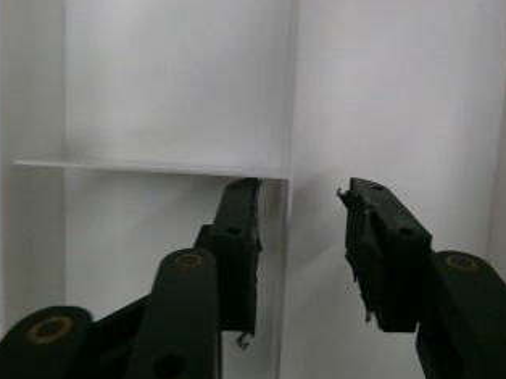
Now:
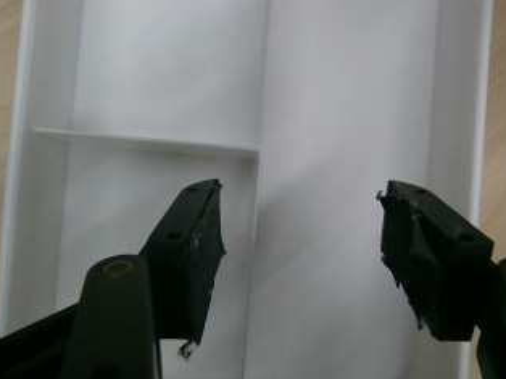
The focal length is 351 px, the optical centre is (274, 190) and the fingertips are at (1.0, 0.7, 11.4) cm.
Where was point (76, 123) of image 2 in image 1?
[70, 143]
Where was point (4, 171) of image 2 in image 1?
out of view
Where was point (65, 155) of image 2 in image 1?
[61, 180]
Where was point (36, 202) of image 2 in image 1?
[28, 241]
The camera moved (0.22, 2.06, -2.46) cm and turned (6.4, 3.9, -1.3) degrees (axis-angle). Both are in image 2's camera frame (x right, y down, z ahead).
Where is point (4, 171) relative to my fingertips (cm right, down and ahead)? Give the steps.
In image 1: out of view, so can't triangulate
Depth ≈ 13.8 cm
Right of the camera ≈ -10.8 cm
Down from the camera ≈ -0.8 cm
Offset = (right, down, depth) − fingertips = (-10.8, -0.8, 13.8) − (1.0, 0.7, 11.4) = (-11.8, -1.5, 2.4) cm
Would the fingertips close on that exact spot? no
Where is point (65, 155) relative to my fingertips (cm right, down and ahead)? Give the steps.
In image 1: (61, 180)
Lens distortion: small
Corrected for the turn = (61, 180) rotated by (-6.4, -3.9, 1.3) degrees = (26, 214)
Disparity in y = 214 − 155 = 59 px
Pixels from centre = 214 − 190 = 24 px
Depth = (focal length × move down − pixels from centre × move ahead) / disparity = (351 × 2.06 − 24 × (-2.46)) / 59 = (723.06 − (-59.04)) / 59 = 782.1 / 59 = 13.3 cm
Right of the camera = (x − centre x) × depth / focal length = (65 − 274) × 13.3 / 351 = -7.9 cm
Down from the camera = (y − centre y) × depth / focal length = (155 − 190) × 13.3 / 351 = -1.3 cm
Offset = (right, down, depth) − fingertips = (-7.9, -1.3, 13.3) − (1.0, 0.7, 11.4) = (-8.9, -2.0, 1.9) cm
Would the fingertips close on that exact spot? no
